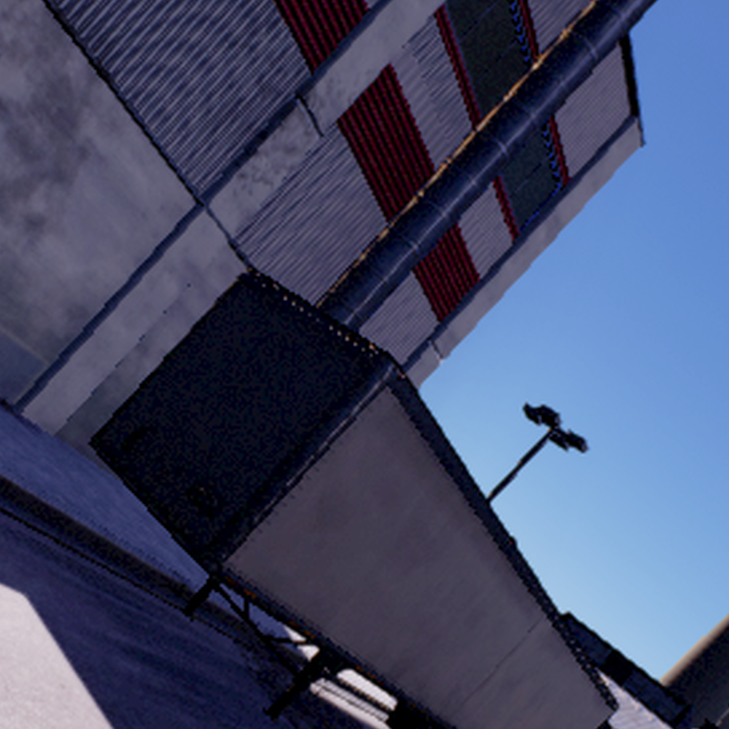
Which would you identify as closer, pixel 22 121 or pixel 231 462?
pixel 231 462

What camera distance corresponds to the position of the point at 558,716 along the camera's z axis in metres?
18.0

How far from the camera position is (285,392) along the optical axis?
359 inches

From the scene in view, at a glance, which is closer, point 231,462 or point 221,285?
point 231,462

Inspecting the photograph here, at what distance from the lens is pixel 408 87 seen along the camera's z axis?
17.9 metres

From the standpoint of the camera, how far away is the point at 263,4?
48.4 feet

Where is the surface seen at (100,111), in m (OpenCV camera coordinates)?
(-4.16, -3.85, 13.48)

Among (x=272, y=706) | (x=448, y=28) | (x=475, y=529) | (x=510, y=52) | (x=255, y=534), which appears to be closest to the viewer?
(x=255, y=534)

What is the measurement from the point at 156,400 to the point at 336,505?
96.3 inches

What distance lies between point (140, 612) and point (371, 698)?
1058cm

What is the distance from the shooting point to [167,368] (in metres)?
10.0

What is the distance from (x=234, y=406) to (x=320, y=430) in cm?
117

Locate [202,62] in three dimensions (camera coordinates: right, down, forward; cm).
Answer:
(-272, -476, 1440)

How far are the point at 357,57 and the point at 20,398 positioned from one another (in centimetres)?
853

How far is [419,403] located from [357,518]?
4.81 feet

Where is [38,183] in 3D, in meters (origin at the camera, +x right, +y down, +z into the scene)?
(-5.11, -2.77, 13.23)

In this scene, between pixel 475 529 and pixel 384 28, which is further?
pixel 384 28

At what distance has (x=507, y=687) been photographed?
15247 millimetres

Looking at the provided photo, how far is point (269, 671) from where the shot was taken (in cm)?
1358

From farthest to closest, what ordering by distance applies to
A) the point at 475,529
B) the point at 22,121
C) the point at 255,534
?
the point at 22,121
the point at 475,529
the point at 255,534

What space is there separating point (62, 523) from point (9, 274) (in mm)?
5045

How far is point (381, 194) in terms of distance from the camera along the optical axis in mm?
18720

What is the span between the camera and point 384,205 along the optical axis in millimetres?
18926
